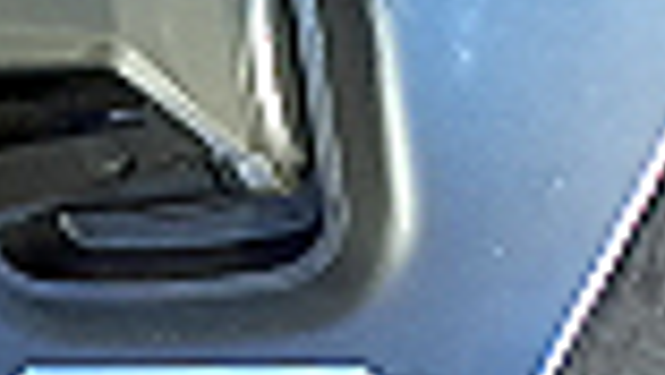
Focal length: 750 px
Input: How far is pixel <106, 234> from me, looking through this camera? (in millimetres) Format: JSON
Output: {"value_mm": 452}
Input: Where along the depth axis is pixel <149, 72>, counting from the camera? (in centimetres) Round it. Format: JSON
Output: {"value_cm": 26}
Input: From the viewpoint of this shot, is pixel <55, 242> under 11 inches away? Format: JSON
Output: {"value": false}
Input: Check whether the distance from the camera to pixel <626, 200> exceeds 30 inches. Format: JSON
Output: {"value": false}
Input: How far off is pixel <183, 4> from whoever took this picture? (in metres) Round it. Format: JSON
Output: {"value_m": 0.28}
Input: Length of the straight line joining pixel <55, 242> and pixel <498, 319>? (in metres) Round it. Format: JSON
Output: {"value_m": 0.25}
